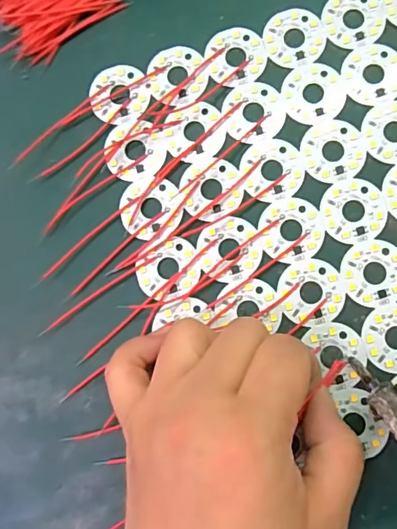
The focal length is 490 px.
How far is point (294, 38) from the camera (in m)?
0.243
